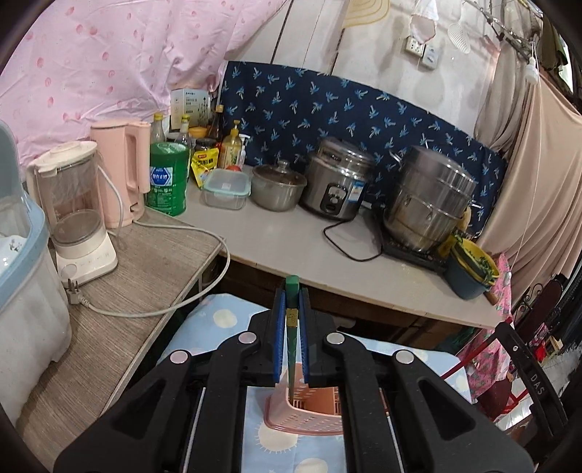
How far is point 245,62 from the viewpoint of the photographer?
0.76m

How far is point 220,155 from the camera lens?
2.627 feet

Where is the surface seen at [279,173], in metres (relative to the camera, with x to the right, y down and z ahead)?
(-0.039, -0.205, 0.709)

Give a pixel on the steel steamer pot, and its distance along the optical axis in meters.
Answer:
[429, 207], 0.581 meters

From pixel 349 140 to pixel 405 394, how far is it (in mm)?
978

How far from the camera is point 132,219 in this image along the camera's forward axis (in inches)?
17.48

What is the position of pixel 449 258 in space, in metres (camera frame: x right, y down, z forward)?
(0.576, 0.084, 0.672)

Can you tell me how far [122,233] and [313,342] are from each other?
0.52 meters

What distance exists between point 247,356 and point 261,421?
12.08 inches

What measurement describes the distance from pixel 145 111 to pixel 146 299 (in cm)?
58.8

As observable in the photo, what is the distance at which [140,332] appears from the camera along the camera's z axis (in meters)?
0.26

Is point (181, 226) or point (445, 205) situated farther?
point (445, 205)

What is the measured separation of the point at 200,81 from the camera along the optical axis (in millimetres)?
715

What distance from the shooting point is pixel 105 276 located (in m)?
0.31

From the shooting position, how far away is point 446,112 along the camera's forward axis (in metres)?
0.79

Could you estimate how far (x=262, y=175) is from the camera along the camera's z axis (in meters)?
0.69

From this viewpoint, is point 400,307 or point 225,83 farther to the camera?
point 225,83

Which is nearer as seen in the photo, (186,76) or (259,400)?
(259,400)
